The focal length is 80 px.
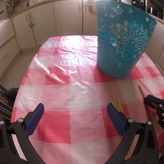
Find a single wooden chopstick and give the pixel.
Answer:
[142, 92]

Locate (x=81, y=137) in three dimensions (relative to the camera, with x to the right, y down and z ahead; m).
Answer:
(0.001, 0.084, 0.097)

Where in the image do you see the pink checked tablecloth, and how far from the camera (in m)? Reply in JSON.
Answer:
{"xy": [70, 88], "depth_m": 0.153}

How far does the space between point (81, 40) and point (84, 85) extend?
23.4cm

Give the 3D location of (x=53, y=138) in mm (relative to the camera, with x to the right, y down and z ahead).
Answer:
(-41, 88, 91)

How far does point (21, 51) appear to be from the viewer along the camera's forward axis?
1007mm

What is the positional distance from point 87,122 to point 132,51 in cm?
14.2

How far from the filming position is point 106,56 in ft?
0.477

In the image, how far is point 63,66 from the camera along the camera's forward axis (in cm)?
19.0

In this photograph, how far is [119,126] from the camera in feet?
0.233

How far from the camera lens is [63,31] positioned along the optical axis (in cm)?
89.5

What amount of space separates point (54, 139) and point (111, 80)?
16.6 cm

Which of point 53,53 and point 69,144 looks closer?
point 69,144

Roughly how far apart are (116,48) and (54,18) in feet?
3.465

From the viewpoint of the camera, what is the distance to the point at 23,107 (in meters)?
0.114

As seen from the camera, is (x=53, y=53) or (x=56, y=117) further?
(x=53, y=53)

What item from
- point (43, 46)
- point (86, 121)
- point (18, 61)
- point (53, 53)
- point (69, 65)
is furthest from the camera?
point (18, 61)

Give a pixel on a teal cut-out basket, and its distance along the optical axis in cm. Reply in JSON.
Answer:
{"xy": [121, 43], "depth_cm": 10.4}

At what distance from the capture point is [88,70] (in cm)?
18.6

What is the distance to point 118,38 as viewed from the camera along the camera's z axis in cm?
10.1
